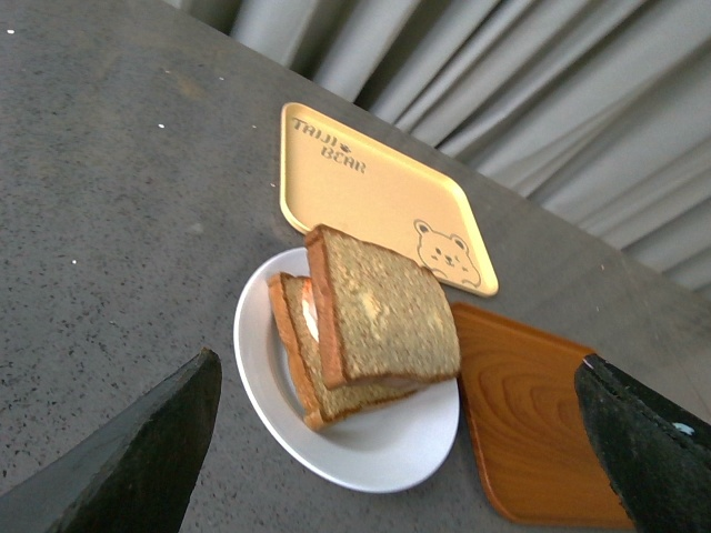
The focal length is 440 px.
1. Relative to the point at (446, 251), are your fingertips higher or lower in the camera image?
lower
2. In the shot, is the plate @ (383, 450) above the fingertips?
no
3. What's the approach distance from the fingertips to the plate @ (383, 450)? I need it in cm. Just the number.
13.1
